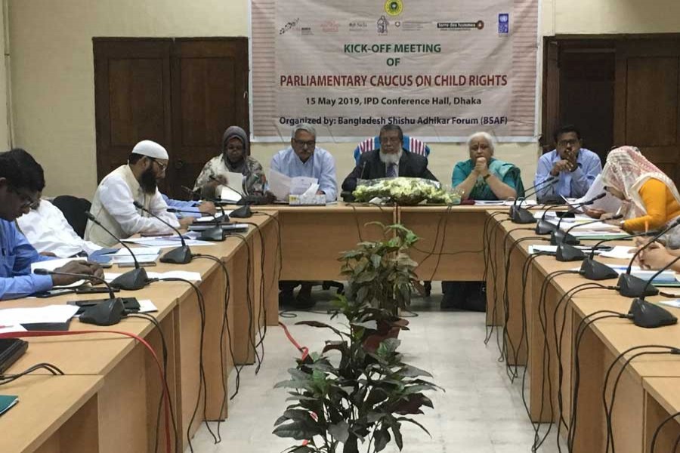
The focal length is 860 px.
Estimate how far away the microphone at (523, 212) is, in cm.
471.1
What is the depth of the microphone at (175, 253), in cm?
337.1
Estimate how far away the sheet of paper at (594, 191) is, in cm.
504.7
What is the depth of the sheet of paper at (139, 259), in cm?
339.3
